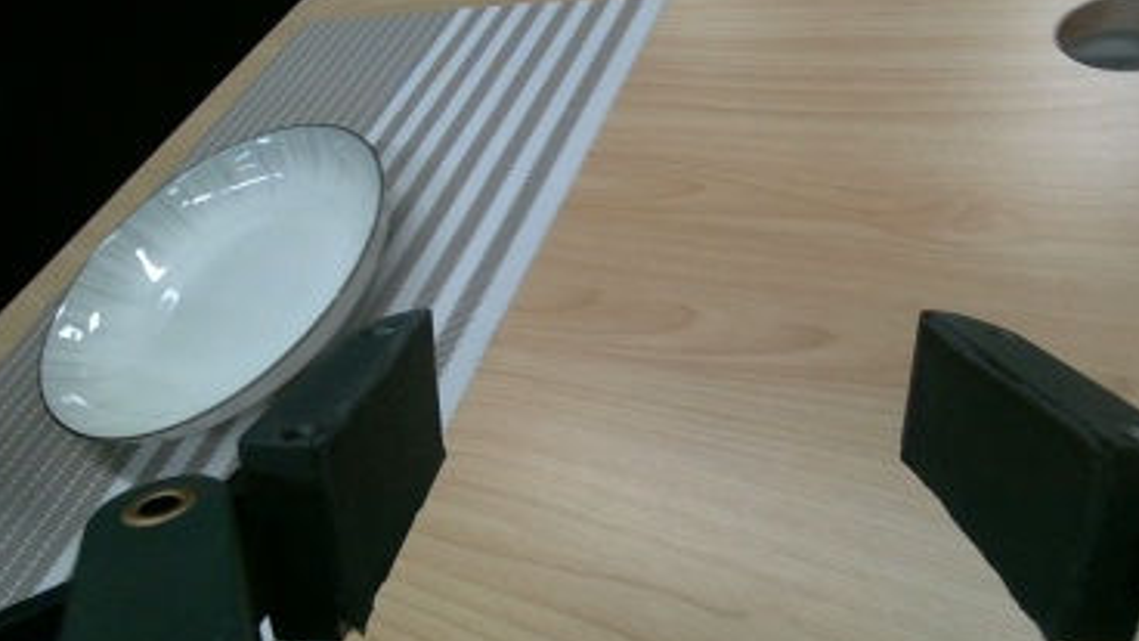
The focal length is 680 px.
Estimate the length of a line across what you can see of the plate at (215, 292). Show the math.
Actual size ≈ 17.5 cm
Edges: (74, 432), (363, 143)
Size in the image = √((363 − 74)² + (432 − 143)²) = 409 px
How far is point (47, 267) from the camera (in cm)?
41.4
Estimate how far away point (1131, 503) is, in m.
0.063
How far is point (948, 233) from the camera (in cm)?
23.8
